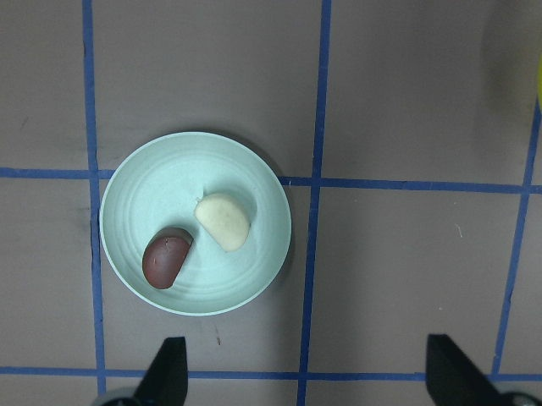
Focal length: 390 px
The plate at 155,189: how wide? Tell me briefly.
20.0 centimeters or so.

depth of the plate at 155,189
Tell me briefly.
The camera is 42.6 centimeters from the plate at 155,189.

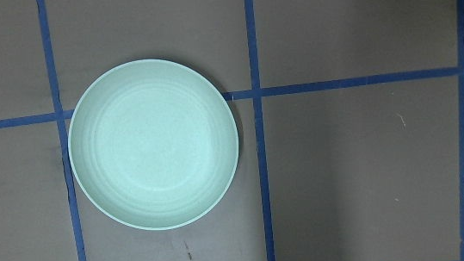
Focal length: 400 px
The pale green plate: how wide? Tell me briefly.
19.9 centimeters or so.

depth of the pale green plate
Tell me briefly.
The camera is 48.8 centimeters from the pale green plate.

